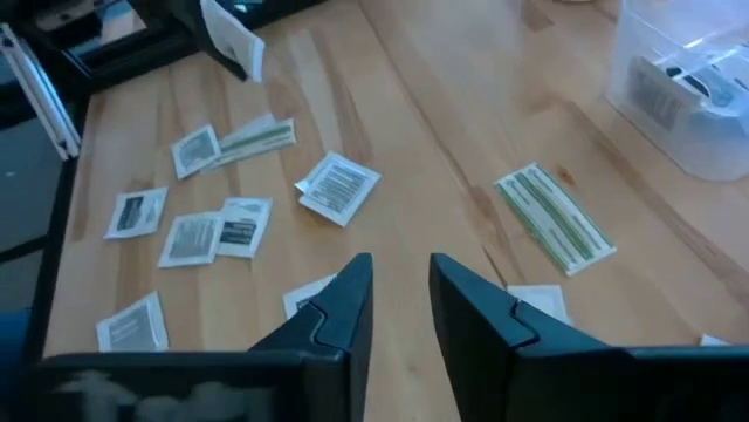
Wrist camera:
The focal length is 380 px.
If I exchange the positions of the greenish strip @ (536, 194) and the thin white packet @ (138, 205), which way does the greenish strip travel in this photo, right or left?
left
Relative to the thin white packet @ (138, 205), is a leftward gripper move in the camera view a move toward or away from it?
toward
Viewing the camera frame through a mirror by mistake, on which side of the gripper would the greenish strip seem to be, left or right?
left
